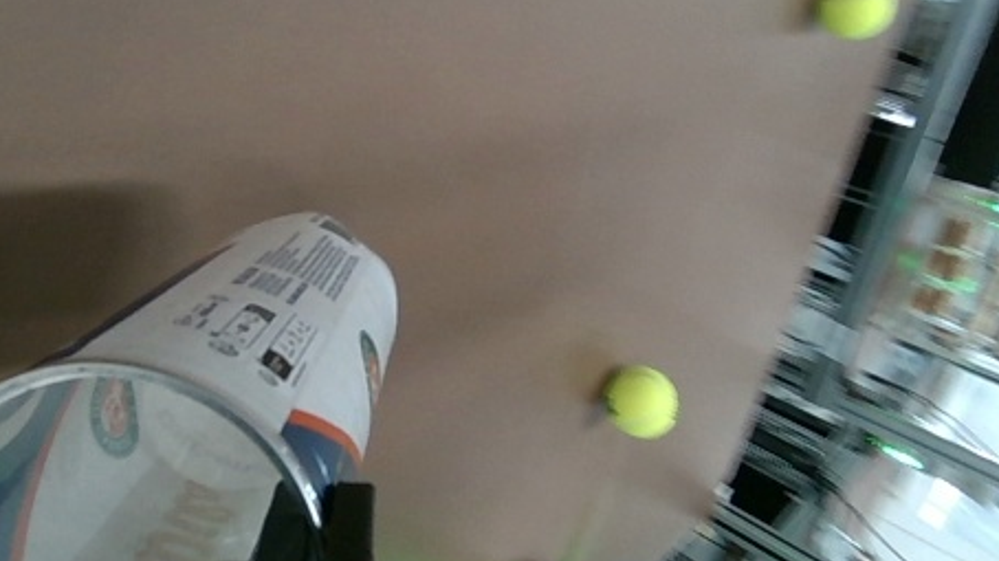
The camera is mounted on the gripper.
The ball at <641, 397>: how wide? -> Approximately 7 centimeters.
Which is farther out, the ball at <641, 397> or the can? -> The ball lies farther out.
